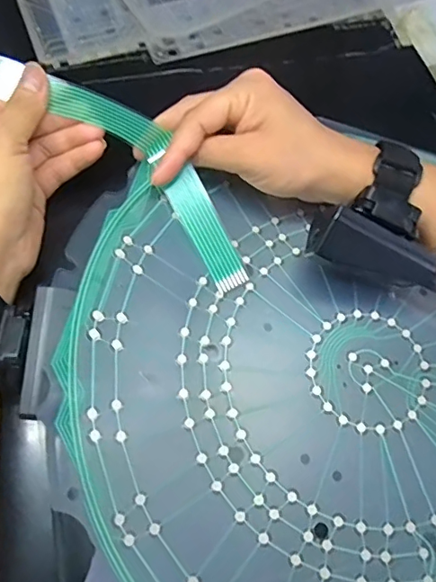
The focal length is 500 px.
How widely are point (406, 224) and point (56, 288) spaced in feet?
0.632

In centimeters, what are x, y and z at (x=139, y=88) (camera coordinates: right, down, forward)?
(-6.0, -15.6, 38.9)

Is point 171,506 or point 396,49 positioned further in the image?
point 396,49

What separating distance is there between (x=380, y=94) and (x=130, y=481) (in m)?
0.334

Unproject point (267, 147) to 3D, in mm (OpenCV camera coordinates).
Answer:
(29, -84, 294)

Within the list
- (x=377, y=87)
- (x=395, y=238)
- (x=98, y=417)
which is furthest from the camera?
(x=377, y=87)

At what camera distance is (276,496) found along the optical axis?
0.886ft

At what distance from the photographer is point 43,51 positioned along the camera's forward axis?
38.2 cm

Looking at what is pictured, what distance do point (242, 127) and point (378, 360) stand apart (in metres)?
0.162

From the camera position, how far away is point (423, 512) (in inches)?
10.78

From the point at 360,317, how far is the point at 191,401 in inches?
4.69

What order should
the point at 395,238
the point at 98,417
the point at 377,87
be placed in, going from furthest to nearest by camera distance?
the point at 377,87 → the point at 395,238 → the point at 98,417

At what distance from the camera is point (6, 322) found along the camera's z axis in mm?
259

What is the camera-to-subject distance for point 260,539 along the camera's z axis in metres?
0.261

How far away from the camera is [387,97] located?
0.392 m

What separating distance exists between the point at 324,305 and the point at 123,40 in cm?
26.1

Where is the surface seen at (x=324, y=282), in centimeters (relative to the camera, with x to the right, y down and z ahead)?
(6.8, -0.6, 32.4)

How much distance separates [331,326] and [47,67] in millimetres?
282

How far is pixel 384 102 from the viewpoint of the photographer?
389 mm

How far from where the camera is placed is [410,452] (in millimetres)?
286

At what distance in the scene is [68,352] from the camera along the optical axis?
0.256m

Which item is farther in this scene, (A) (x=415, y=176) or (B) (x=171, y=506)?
(A) (x=415, y=176)

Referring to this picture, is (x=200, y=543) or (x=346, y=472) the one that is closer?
(x=200, y=543)
